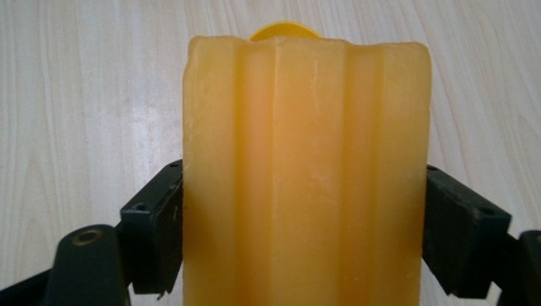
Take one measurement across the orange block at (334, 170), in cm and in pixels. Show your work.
True size ≈ 6.7 cm
Endpoints: (183, 170), (425, 170)
Size in pixels = 425 - 183 = 242 px
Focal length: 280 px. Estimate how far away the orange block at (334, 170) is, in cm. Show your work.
Distance = focal length * true size / size in pixels = 280 * 6.7 / 242 = 7.8 cm
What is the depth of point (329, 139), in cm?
7.3
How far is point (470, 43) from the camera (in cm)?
21.5
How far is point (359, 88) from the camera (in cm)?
7.4
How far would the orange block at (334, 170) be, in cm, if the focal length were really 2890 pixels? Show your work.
Distance = focal length * true size / size in pixels = 2890 * 6.7 / 242 = 80.0 cm
